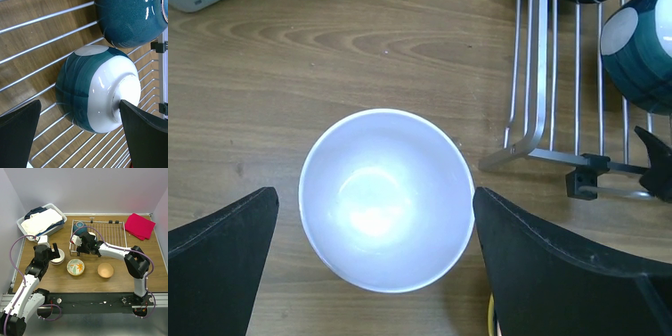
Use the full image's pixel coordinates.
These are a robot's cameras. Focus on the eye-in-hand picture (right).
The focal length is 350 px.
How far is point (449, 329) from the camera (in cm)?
29.0
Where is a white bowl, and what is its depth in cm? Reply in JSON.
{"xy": [385, 229], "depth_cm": 27.7}
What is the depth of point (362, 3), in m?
0.345
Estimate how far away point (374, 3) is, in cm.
34.6
